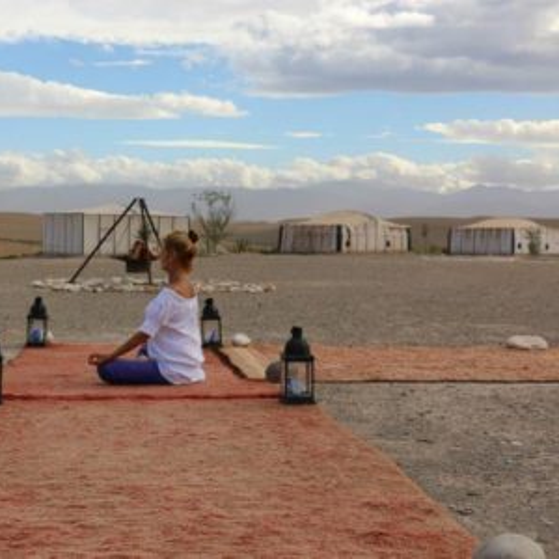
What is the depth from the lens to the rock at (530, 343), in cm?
1167.2
